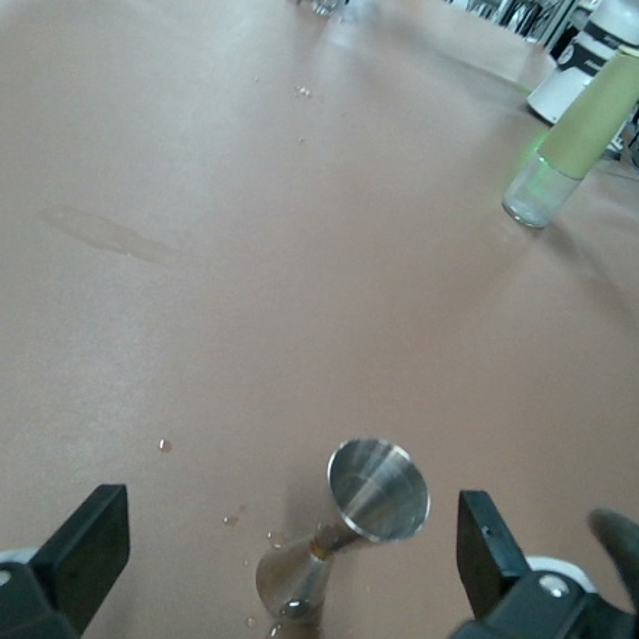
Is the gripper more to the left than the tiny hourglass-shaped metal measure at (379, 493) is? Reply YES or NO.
YES
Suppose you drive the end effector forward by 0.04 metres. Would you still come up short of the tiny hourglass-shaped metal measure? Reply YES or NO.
YES
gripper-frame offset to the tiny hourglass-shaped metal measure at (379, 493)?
0.034 metres right / 0.032 metres down / 0.088 metres forward
